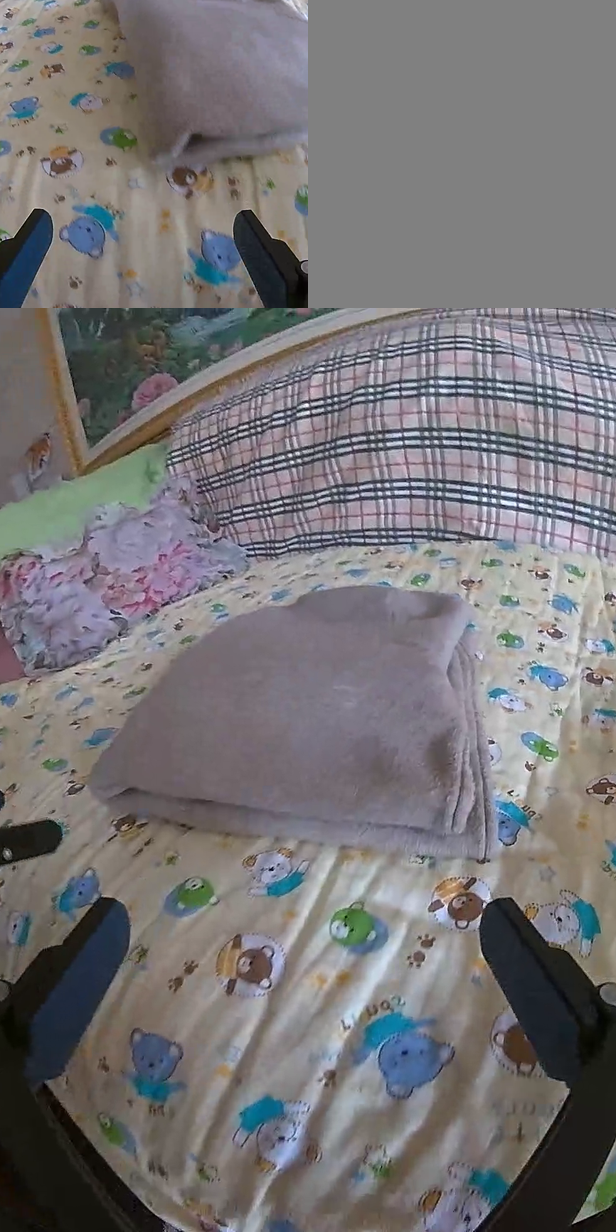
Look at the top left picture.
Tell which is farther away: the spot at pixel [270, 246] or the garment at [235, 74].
The garment at [235, 74] sits farther back.

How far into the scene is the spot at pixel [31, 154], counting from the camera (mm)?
I'd say 192 millimetres.

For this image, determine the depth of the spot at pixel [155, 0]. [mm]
It's 240 millimetres away.

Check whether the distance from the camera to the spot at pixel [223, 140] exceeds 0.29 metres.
Nope

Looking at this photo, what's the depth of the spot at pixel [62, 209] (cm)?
Maybe 16.3 centimetres.

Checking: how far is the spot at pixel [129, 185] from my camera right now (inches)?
Approximately 6.9 inches.

